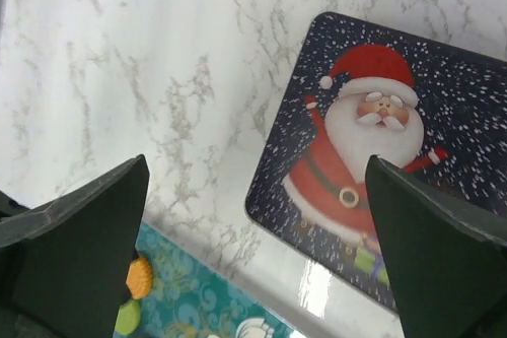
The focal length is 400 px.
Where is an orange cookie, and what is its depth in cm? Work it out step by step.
Pixel: (141, 273)
Endpoints: (139, 257), (139, 298)
Size in pixels = 298 - 257 = 41 px
Physical size ~ 4.4 cm
Depth = focal length * physical size / size in pixels = 400 * 4.4 / 41 = 42.9 cm
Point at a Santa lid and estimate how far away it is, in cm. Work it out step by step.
Pixel: (377, 68)
Endpoints: (332, 67), (413, 77)
Size in pixels = sqrt((413 - 332)**2 + (77 - 67)**2) = 82 px
Physical size ~ 5.3 cm
Depth = focal length * physical size / size in pixels = 400 * 5.3 / 82 = 25.9 cm
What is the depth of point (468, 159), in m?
0.229
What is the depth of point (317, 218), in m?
0.275
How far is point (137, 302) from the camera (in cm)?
43.7
